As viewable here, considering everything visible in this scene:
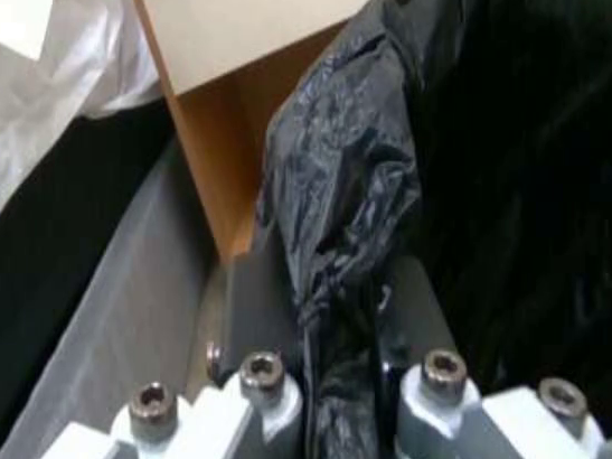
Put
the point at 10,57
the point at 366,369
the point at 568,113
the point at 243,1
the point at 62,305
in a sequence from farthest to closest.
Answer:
1. the point at 243,1
2. the point at 62,305
3. the point at 10,57
4. the point at 568,113
5. the point at 366,369

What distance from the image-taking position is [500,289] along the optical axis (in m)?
0.21

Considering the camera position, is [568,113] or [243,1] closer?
[568,113]

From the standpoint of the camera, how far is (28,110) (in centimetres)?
51.0

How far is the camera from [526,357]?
215 mm

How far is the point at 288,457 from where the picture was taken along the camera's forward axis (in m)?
0.09

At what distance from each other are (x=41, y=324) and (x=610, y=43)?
525mm

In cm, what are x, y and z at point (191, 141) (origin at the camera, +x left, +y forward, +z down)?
(16.7, 78.1, -9.6)

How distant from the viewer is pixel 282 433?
92 mm

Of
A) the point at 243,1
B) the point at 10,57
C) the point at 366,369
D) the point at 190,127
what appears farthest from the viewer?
the point at 190,127

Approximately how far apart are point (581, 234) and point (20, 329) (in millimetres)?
486

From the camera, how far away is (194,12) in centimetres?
71.2

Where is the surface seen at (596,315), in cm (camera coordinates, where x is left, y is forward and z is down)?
(-11.2, 21.7, 2.5)

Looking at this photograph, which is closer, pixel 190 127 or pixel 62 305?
pixel 62 305

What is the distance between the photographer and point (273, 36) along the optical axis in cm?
71.5

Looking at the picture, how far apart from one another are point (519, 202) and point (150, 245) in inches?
24.54

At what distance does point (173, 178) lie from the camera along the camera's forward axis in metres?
0.88

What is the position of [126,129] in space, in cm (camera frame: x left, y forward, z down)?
(27.1, 80.2, -11.3)

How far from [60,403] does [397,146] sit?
0.47 metres

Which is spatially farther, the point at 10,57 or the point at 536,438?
the point at 10,57

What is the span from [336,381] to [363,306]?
0.51 inches

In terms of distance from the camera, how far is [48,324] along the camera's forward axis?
21.54 inches
